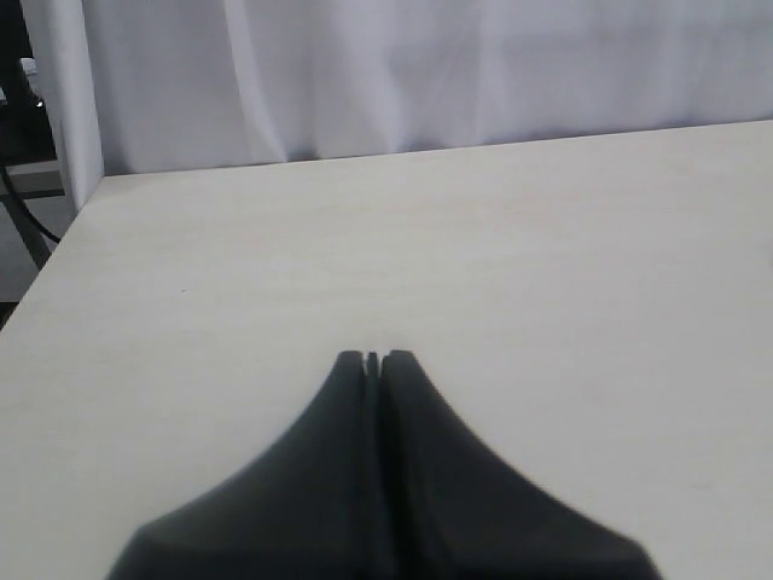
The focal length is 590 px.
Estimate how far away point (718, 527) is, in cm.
29.0
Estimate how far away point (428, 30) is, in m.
0.62
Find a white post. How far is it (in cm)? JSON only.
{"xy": [54, 96], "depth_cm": 62.2}
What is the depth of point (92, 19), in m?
0.58
